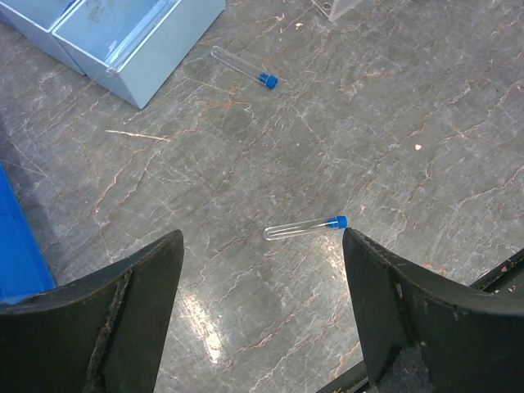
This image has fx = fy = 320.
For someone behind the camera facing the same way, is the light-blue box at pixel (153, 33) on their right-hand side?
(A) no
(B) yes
(A)
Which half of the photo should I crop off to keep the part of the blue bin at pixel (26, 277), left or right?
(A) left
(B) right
(B)
